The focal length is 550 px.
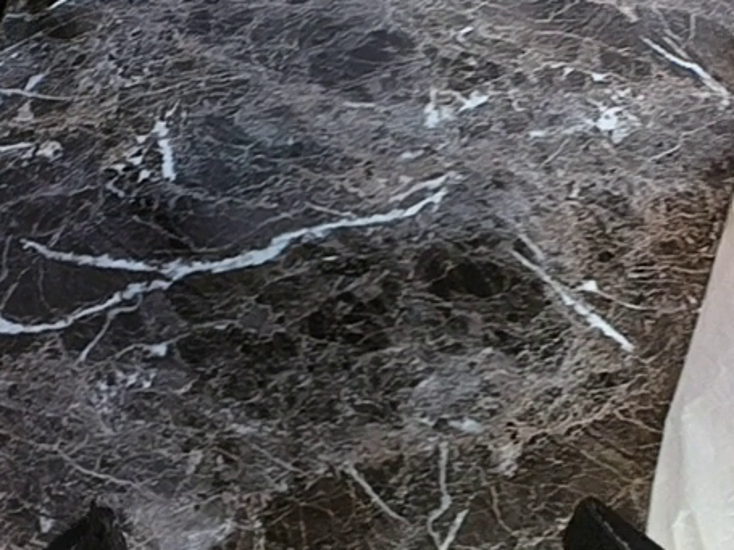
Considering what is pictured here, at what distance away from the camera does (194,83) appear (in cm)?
29.3

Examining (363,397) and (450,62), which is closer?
(363,397)

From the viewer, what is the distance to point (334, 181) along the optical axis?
28.2cm

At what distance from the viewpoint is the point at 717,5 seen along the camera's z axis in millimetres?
372

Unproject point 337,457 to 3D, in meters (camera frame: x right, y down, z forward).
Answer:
(-0.013, 0.083, 0.242)

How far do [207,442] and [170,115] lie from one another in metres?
0.176

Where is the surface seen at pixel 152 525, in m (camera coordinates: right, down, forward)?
(-0.096, 0.115, 0.222)

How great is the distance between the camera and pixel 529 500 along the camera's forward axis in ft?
0.799

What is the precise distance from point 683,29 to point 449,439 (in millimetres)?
352

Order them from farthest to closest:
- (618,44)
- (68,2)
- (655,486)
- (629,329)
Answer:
(618,44) > (68,2) > (629,329) > (655,486)

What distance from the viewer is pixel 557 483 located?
9.73 inches

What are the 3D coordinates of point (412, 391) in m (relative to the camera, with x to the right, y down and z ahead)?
(0.021, 0.054, 0.255)

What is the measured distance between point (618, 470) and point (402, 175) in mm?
191

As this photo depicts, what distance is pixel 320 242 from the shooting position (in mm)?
272

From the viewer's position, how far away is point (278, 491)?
23.4cm

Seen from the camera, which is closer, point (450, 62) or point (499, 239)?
point (499, 239)

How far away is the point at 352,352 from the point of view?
0.257m

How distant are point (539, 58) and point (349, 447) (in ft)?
0.847

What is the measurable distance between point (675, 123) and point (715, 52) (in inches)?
4.10

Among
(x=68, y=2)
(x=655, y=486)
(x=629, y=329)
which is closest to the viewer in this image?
(x=655, y=486)

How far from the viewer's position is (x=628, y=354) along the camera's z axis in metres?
0.271

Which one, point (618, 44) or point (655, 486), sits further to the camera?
point (618, 44)

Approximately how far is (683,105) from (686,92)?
0.56 inches
